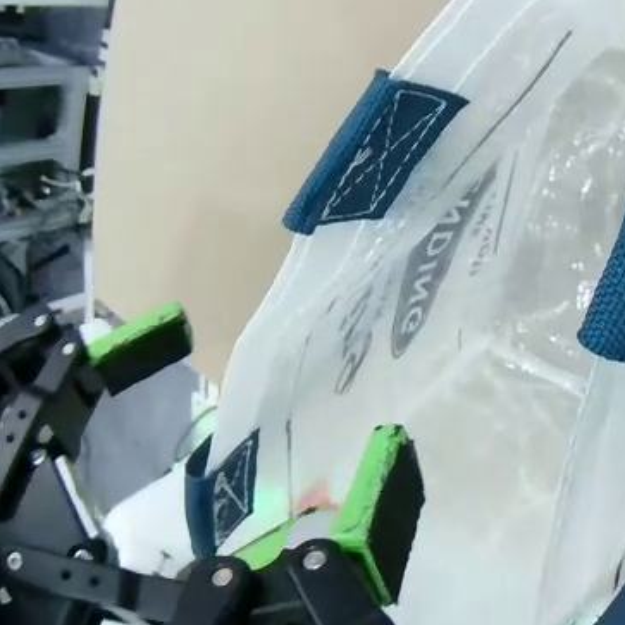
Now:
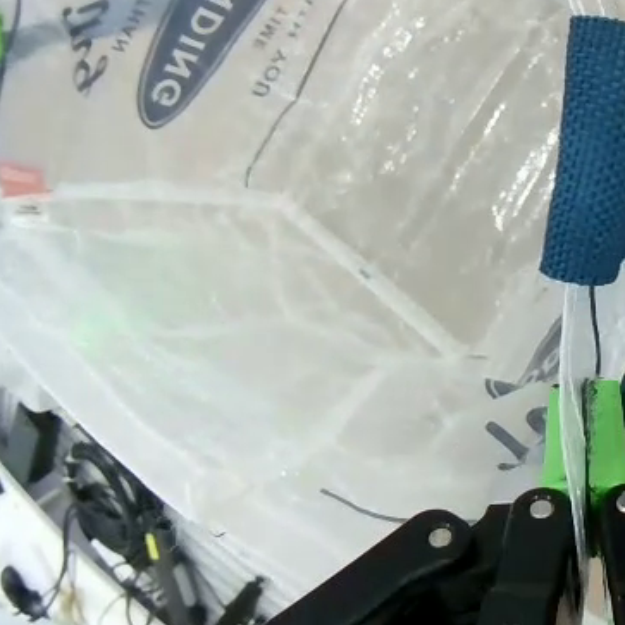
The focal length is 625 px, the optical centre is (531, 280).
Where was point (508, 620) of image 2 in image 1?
on the gripper
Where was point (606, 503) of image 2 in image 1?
on the gripper
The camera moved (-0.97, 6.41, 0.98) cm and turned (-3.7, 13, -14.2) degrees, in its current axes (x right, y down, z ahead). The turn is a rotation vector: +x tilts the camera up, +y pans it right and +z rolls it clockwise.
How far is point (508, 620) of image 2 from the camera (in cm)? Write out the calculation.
Match in image 1: it moves with the camera, so can't triangulate
Estimated depth ≈ 8.0 cm
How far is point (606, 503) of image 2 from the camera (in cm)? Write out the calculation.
Match in image 1: it moves with the camera, so can't triangulate
Estimated depth ≈ 10.6 cm
